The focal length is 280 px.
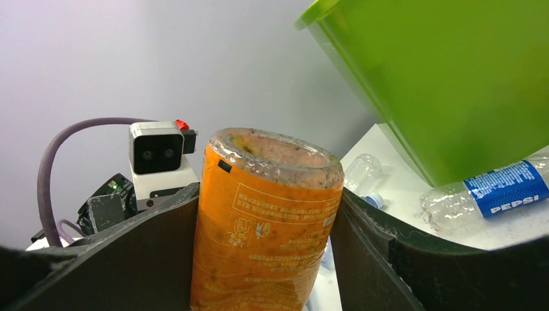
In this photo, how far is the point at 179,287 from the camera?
4.05 inches

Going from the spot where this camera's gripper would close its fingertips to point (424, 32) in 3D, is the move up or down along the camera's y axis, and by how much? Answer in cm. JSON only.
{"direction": "up", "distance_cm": 17.7}

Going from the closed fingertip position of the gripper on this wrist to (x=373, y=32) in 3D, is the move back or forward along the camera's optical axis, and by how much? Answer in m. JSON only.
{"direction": "forward", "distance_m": 0.210}

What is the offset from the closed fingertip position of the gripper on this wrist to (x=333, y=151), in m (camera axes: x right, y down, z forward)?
(0.191, -0.030, 0.712)

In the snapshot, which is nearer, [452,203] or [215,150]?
[215,150]

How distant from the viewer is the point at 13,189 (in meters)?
0.583

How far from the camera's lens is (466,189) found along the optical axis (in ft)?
1.276

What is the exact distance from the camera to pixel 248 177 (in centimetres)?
9.7

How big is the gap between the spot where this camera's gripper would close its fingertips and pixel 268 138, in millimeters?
27

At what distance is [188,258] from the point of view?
11.2 cm

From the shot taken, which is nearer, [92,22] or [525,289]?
[525,289]

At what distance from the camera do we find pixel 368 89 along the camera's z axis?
41.5 centimetres

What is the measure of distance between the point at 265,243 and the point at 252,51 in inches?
28.20

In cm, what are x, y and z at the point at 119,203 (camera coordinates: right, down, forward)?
(-11.8, 3.7, 21.6)

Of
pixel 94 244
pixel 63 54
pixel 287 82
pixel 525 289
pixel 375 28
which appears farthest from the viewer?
pixel 287 82

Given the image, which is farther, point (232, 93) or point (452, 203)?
point (232, 93)

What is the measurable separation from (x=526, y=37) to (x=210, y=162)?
46.8 centimetres

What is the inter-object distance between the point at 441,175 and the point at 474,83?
0.487 feet

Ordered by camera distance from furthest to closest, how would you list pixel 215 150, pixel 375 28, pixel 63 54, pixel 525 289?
pixel 63 54 → pixel 375 28 → pixel 215 150 → pixel 525 289

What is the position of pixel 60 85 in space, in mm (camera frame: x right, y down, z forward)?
(-458, -149, 599)

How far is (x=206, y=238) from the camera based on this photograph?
0.110m

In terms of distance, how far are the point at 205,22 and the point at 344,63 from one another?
42.5 cm

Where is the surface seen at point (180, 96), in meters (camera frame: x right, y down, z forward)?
(-0.225, -0.145, 0.690)

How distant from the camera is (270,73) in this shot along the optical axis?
77.1 centimetres

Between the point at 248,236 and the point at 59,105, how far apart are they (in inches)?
27.02

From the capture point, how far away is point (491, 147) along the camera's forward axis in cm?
43.1

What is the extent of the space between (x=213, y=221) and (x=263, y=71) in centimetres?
70.2
